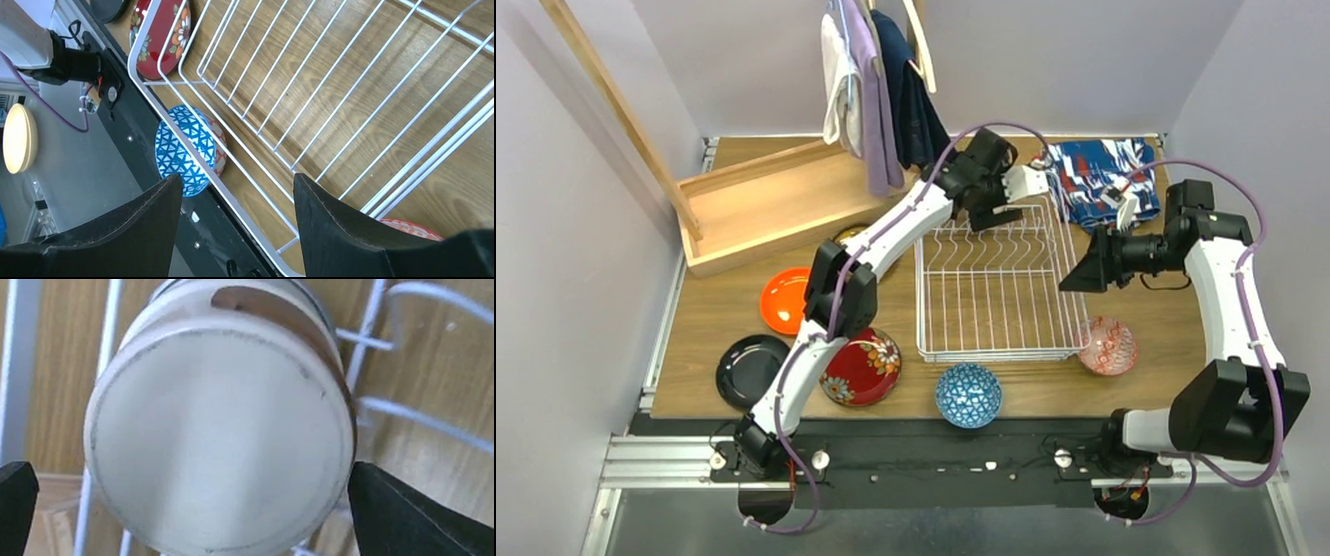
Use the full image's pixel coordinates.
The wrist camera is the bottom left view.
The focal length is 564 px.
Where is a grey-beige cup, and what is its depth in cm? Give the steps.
Pixel: (218, 437)
Endpoints: (119, 347), (345, 490)
Size in pixels = √((345 − 119)² + (490 − 347)²) = 267 px
Actual size ≈ 6.1 cm
Distance from the camera = focal length × actual size ÷ size in pixels = 564 × 6.1 ÷ 267 = 12.9 cm
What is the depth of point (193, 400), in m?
0.127
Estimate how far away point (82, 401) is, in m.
0.304
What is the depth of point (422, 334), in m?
0.217
